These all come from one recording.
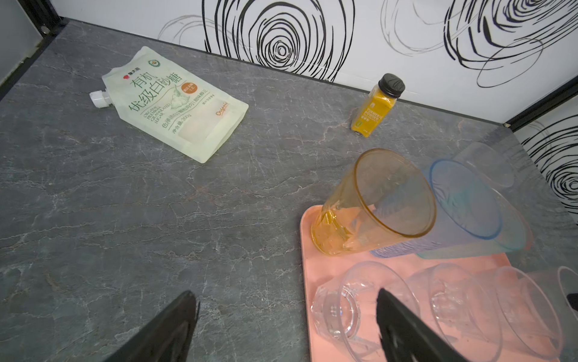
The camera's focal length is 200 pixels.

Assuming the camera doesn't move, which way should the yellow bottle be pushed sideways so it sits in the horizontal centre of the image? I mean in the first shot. left
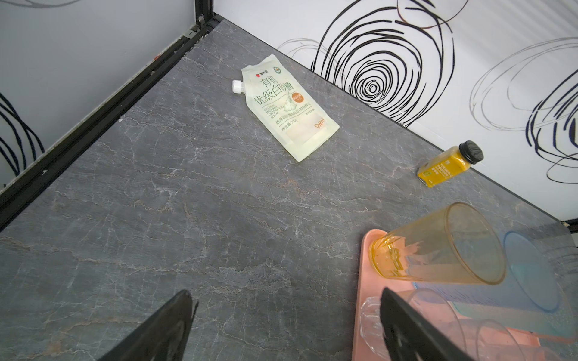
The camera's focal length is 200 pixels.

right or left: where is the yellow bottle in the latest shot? right
